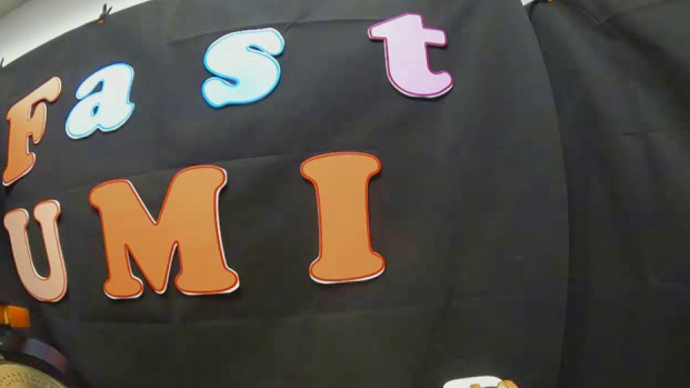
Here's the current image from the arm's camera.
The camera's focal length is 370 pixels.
the spot at pixel [495, 289] z-depth ... 76.8 cm.
3D distance between the spot at pixel [451, 42] and the spot at pixel [602, 40] ... 40.0 cm.
the spot at pixel [379, 69] camera range ... 80.1 cm.
